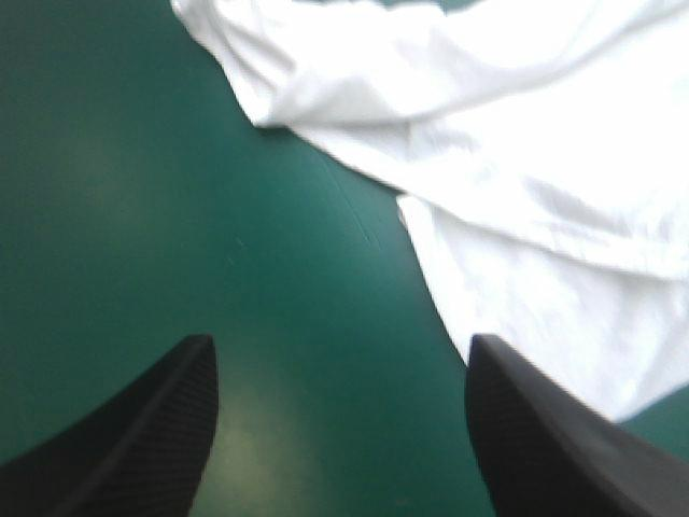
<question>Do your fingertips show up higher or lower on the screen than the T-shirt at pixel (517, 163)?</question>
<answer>In the 2D image, the fingertips appear lower than the T-shirt at pixel (517, 163).</answer>
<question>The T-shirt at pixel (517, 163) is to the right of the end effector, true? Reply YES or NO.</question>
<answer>YES</answer>
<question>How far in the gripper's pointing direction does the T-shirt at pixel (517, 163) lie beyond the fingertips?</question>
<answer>Roughly 0.207 meters ahead of the tips.</answer>
